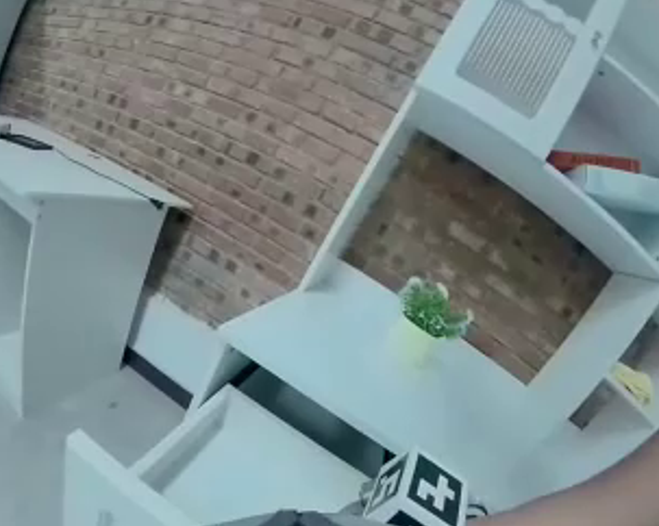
<question>Which is closer to where the photo was taken from, pixel [140, 320] or pixel [592, 305]?</question>
<answer>Should be pixel [592, 305].</answer>
<question>Work out how far pixel [503, 320] is from the camera's viewpoint. I need it in metres. A rough figure will do.</question>
<answer>Its depth is about 0.96 m.</answer>
<question>How far back from the lens is pixel [157, 331] (metres)? A rough figure will do.</question>
<answer>I'd say 1.17 m.</answer>
<question>Could you estimate how far pixel [388, 357] is from the camera (metres)? A rough figure will do.</question>
<answer>The depth is 0.67 m.</answer>
<question>Work out how far pixel [370, 242] is from the camera's viewpoint. I need it in metres. A rough figure will do.</question>
<answer>It's about 1.03 m away.</answer>
<question>How far apart, point to point, are pixel [370, 242] and pixel [131, 374] (metres)? A rough figure will do.</question>
<answer>Roughly 1.08 m in a straight line.</answer>
<question>Find the depth of pixel [131, 374]. I need it in metres. A rough figure will do.</question>
<answer>It's about 1.16 m away.</answer>
